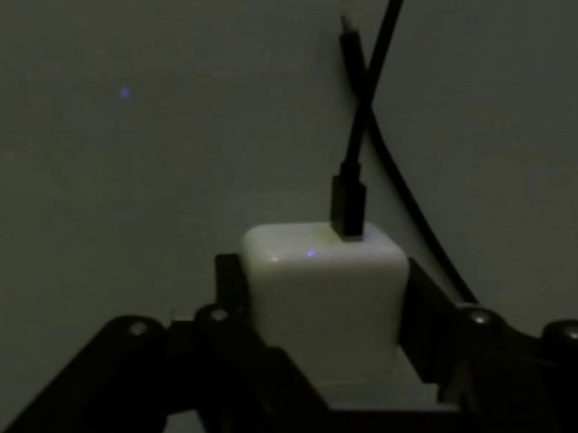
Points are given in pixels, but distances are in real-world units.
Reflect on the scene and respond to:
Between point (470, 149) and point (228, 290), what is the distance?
0.348ft

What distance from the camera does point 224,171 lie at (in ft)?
0.60

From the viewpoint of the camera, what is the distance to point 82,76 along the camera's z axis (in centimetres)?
16.7

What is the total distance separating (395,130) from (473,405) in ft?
0.37

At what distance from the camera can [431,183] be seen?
196 millimetres

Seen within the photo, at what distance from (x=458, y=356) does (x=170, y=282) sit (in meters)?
0.11

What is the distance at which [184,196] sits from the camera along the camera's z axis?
0.597 ft

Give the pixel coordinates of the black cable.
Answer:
(388,36)

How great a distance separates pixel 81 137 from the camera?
6.74 inches

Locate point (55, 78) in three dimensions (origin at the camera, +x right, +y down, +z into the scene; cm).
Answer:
(-7.6, -4.5, 16.6)

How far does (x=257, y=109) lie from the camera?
0.18m

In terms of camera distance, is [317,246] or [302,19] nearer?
[317,246]

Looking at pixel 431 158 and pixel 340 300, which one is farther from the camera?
pixel 431 158

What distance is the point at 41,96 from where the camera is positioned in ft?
0.55

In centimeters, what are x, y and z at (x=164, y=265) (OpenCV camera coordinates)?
(-4.5, 1.8, 18.5)

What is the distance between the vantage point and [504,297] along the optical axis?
0.691 feet

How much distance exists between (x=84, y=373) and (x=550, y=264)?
0.18 meters

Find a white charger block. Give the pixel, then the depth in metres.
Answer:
(325, 321), 0.154 metres

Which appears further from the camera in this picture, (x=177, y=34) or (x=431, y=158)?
(x=431, y=158)
